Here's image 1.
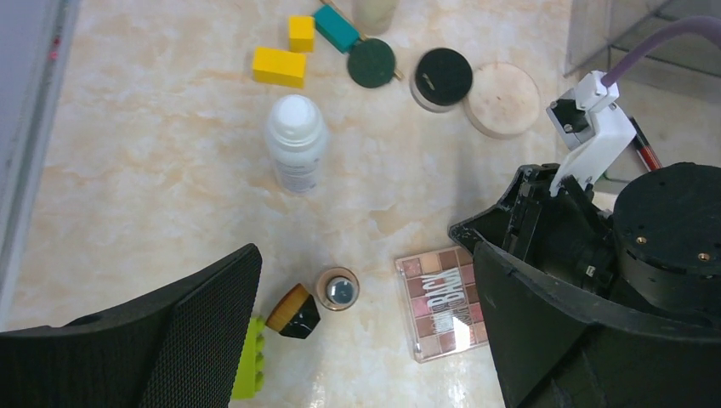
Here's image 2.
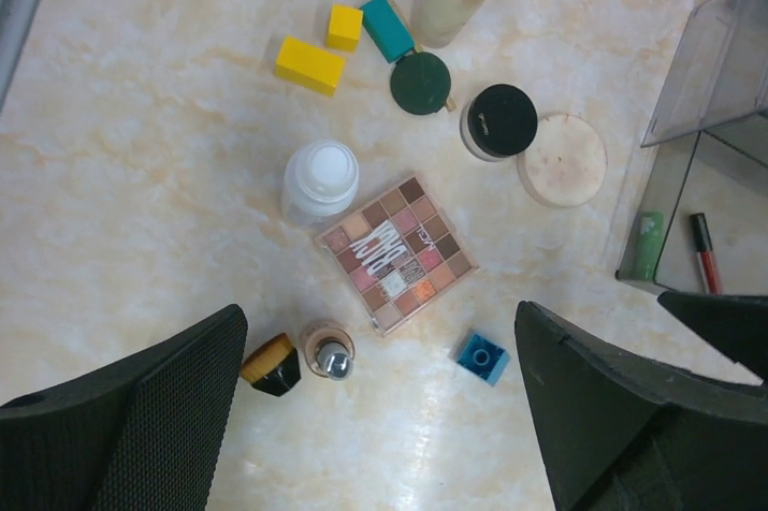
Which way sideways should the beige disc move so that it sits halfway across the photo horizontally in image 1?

left

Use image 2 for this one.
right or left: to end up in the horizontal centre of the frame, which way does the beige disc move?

left

